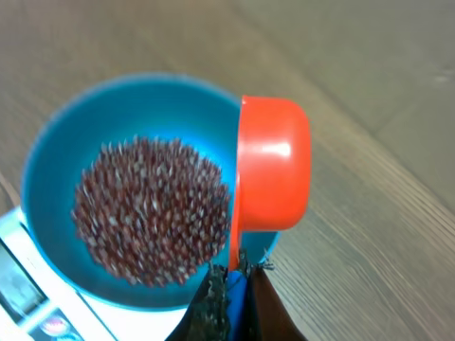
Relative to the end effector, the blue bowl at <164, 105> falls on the left.
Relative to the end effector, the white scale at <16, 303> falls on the left.
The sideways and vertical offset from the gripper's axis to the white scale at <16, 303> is 17 centimeters left and 11 centimeters down.
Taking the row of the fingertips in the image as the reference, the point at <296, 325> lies below it.
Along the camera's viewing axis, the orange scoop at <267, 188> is 11 centimeters out.
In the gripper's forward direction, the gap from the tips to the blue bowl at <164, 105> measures 18 centimeters.
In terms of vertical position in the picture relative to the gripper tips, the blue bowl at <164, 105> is further up.
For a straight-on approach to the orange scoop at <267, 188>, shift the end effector 1 centimeter right and 2 centimeters up.
